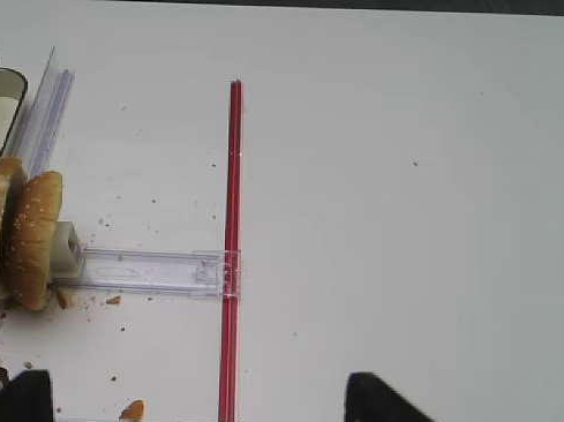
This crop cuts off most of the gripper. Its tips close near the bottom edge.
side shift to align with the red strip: Right 2 centimetres
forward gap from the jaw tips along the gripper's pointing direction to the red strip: 23 centimetres
